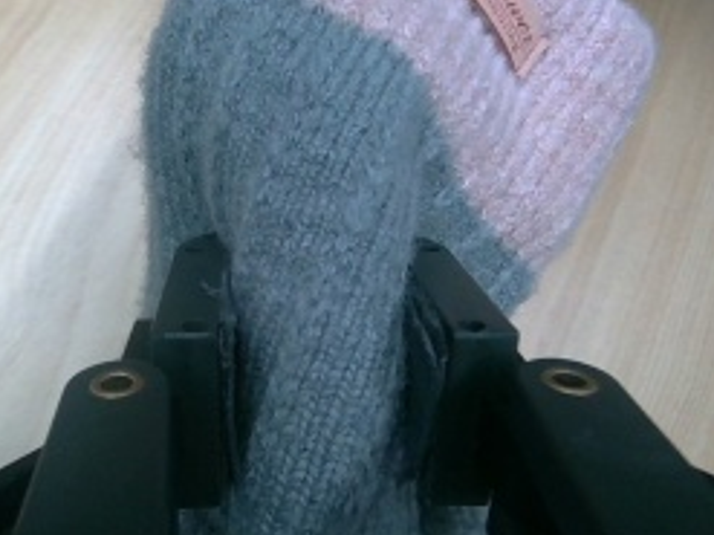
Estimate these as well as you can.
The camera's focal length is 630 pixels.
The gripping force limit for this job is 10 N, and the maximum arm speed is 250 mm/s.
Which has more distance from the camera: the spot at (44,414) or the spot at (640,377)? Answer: the spot at (640,377)
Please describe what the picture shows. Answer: A black two-fingered gripper is holding a grey-blue and pink knitted item with a small label above a light wood-grain surface.
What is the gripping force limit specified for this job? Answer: 10 N
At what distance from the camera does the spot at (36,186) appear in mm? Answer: around 229 mm
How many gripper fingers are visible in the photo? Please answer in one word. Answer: Two
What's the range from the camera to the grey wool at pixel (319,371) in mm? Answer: around 84 mm
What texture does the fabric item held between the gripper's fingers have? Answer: Fuzzy ribbed knit
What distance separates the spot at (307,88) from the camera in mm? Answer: around 90 mm
